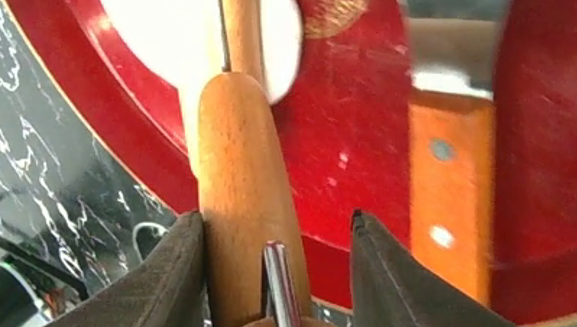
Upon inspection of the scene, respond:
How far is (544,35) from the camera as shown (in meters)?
0.170

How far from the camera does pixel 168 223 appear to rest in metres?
0.380

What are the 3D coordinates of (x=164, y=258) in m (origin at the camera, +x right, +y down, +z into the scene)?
(-0.022, 0.017, 0.111)

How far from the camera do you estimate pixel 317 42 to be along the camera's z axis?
221 millimetres

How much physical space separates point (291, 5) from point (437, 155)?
3.00 inches

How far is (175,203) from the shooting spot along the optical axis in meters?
0.320

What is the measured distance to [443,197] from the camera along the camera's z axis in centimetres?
18.5

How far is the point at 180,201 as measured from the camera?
12.58 inches

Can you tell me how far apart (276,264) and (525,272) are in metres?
0.141

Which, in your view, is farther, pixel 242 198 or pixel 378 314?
pixel 242 198

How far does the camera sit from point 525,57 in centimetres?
17.7

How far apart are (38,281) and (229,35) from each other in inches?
19.18

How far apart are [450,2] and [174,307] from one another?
0.111 m

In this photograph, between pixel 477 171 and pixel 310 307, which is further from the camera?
pixel 477 171

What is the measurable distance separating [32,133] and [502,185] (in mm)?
328

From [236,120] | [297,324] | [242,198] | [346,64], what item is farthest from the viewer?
[346,64]

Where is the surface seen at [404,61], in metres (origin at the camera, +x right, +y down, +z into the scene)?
(0.038, -0.033, 0.203)

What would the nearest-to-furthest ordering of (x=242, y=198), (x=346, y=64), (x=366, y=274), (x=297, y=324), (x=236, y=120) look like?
(x=297, y=324) < (x=366, y=274) < (x=242, y=198) < (x=236, y=120) < (x=346, y=64)

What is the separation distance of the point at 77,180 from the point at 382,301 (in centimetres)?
36.1

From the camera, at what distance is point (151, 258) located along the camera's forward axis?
0.112 metres

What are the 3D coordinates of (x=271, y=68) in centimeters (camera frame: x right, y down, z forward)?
(-0.7, -3.6, 23.5)

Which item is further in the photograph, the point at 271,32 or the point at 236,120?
the point at 271,32

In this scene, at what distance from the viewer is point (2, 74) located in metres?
0.399
